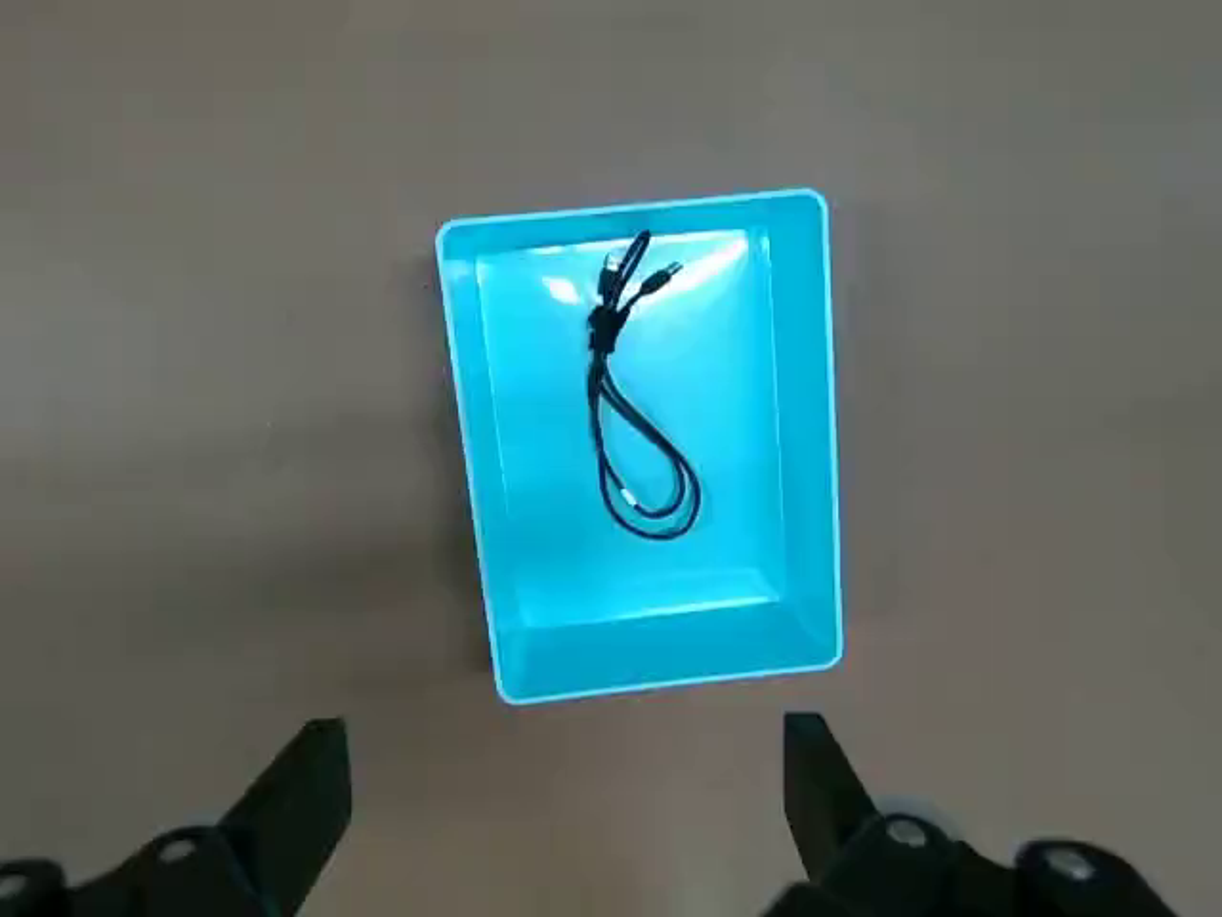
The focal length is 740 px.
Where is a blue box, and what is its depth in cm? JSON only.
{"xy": [600, 610], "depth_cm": 59.8}
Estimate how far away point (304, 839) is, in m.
0.119
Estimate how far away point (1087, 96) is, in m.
0.541
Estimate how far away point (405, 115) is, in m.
0.521
